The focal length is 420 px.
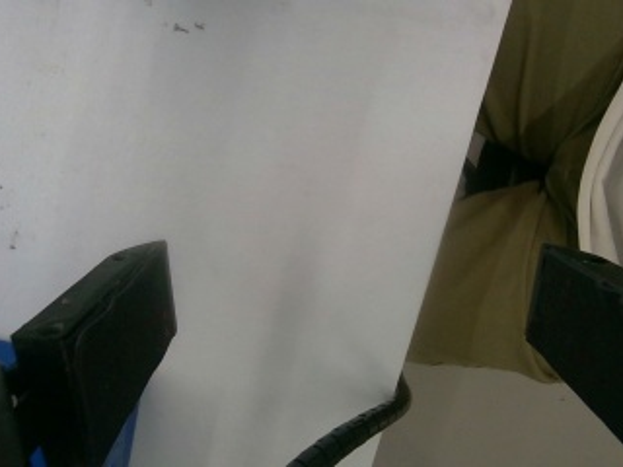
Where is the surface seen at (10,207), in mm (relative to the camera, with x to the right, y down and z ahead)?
(-158, -14, 218)

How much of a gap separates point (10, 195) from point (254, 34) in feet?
0.499

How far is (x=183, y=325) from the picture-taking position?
0.232m

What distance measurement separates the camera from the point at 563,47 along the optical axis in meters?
0.329

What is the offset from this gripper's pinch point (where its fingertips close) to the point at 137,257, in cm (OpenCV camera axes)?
(-4.2, -0.3, -3.3)

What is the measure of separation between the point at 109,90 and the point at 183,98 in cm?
3.8

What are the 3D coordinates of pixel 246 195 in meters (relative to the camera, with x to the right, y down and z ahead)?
(-0.035, -0.020, 0.226)

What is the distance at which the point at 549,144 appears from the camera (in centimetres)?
38.1

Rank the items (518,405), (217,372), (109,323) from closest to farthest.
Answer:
(109,323) → (217,372) → (518,405)

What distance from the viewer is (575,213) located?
344 millimetres

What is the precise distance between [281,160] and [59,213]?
0.394ft

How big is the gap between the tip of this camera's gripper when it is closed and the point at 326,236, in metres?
0.118

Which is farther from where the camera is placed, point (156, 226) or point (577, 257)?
point (156, 226)

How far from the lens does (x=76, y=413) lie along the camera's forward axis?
0.059 metres

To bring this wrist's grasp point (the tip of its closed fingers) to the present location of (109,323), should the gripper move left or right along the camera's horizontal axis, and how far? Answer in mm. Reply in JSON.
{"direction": "left", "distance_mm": 40}

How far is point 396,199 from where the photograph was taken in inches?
9.13

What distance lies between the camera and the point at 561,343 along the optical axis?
0.086 m

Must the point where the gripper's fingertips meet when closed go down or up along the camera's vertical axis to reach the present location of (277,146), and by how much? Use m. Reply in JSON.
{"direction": "up", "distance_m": 0.054}

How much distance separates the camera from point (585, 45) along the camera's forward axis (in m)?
0.324

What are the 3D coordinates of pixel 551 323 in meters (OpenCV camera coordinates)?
(0.051, 0.019, 0.089)

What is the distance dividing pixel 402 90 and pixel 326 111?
42 millimetres

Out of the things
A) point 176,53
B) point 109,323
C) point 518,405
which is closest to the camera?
point 109,323

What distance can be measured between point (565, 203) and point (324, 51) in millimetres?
260

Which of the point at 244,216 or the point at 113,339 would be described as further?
the point at 244,216

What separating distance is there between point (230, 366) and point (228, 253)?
0.210 ft

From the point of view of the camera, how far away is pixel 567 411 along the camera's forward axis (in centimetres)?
100.9

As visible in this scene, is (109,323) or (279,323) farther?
(279,323)
